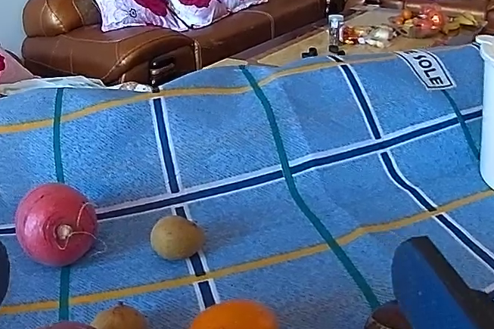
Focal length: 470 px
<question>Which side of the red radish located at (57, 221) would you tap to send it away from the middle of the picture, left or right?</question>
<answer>right</answer>
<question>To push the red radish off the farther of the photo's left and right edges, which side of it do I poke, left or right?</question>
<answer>left</answer>
